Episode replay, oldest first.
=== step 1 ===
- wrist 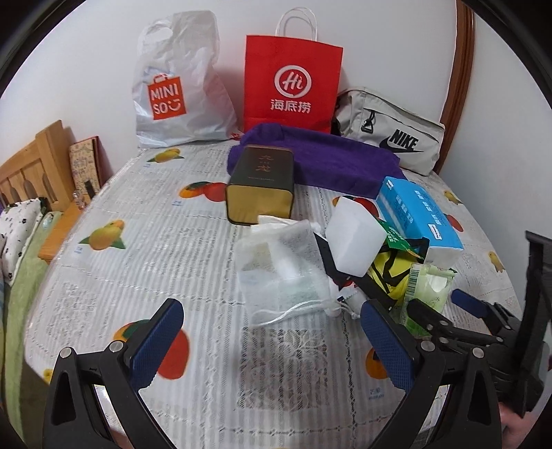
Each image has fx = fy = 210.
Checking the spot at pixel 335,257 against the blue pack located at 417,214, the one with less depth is the spot at pixel 335,257.
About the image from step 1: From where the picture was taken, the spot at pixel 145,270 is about 0.209 m away.
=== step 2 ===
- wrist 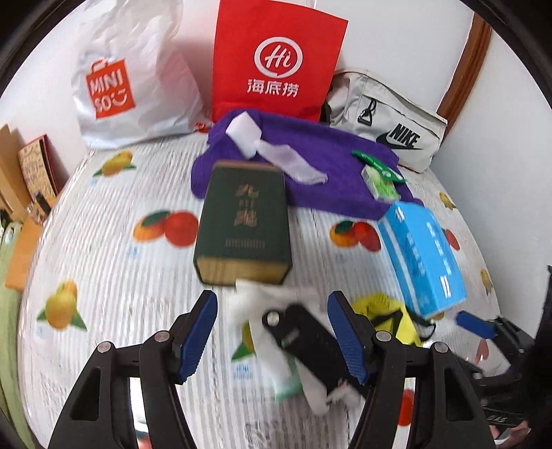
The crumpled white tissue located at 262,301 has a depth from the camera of 0.188 m.
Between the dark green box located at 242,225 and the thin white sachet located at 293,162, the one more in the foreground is the dark green box.
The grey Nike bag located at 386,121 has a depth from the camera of 0.357 m.
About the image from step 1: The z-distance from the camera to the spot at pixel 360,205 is 0.208 m.
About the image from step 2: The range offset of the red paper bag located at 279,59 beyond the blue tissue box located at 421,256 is 0.065 m.
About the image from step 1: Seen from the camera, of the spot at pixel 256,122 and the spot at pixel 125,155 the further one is the spot at pixel 125,155.
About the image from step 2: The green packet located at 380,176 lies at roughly 0.319 m from the camera.
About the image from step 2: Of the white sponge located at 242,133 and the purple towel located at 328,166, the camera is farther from the purple towel.
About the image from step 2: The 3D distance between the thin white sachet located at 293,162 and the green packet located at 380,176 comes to 0.151 m.
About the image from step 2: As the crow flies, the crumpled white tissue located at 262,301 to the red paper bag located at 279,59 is 0.384 m.
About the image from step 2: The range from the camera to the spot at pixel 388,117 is 0.352 m.
